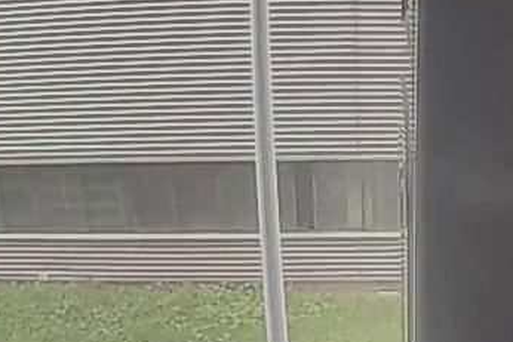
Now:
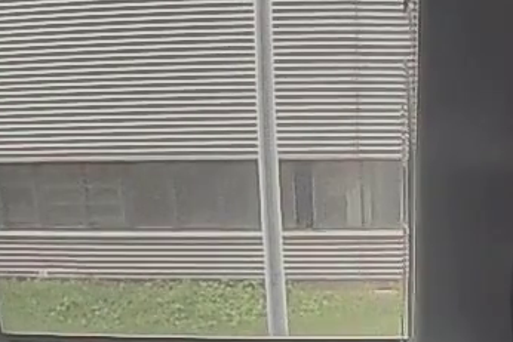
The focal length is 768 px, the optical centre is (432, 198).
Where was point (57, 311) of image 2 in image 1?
[36, 338]
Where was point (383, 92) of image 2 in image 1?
[383, 92]
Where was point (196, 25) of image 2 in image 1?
[179, 34]
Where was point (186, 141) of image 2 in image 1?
[169, 158]
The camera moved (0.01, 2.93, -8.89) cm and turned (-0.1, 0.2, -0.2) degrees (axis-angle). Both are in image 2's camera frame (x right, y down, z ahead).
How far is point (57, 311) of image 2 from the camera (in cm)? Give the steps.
In image 1: (36, 338)
Lens distortion: too large to triangulate
Depth by eye ≈ 122.7 cm
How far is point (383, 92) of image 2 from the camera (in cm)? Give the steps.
In image 1: (383, 92)
Lens distortion: small
With the camera's turn undone = (383, 92) rotated by (0.1, -0.2, 0.2) degrees = (381, 90)
Disparity in x = 381 - 383 = -2 px, too small to triangulate
Depth by eye ≈ 114.2 cm
